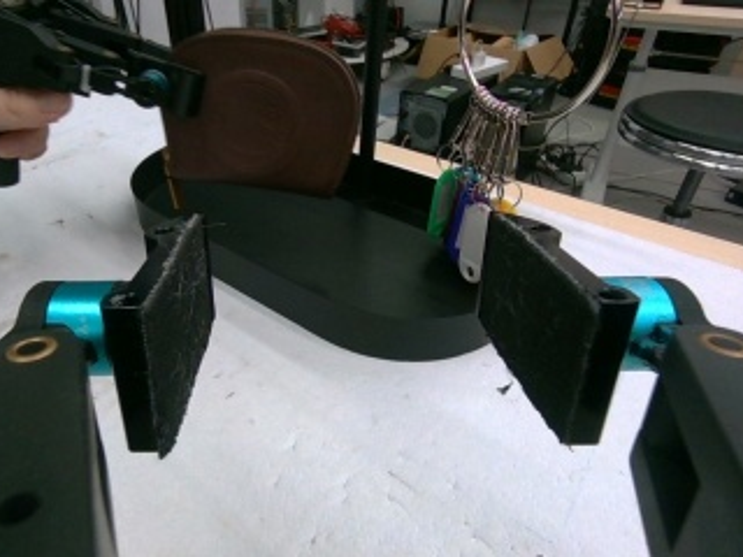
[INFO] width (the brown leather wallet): 8.4 cm
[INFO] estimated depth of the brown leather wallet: 27.6 cm
